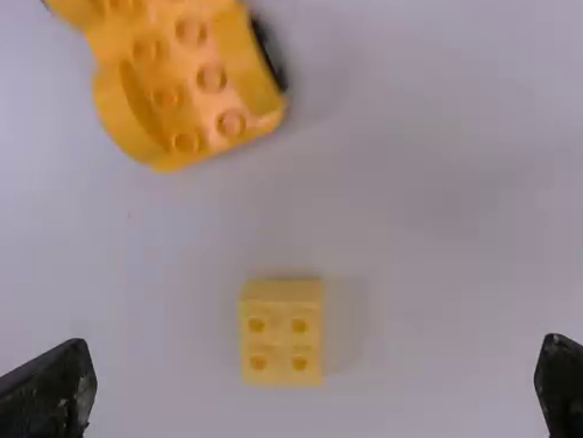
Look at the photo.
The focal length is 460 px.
Operator: Would the tool's pointing direction hit within 1 inch of the small block @ (279, 331)? Write 1 for yes and 0 for no.
Robot: 0
Operator: What advance is still needed to bring the fingertips level with the small block @ (279, 331)? In inches, please.
Robot: 2 inches.
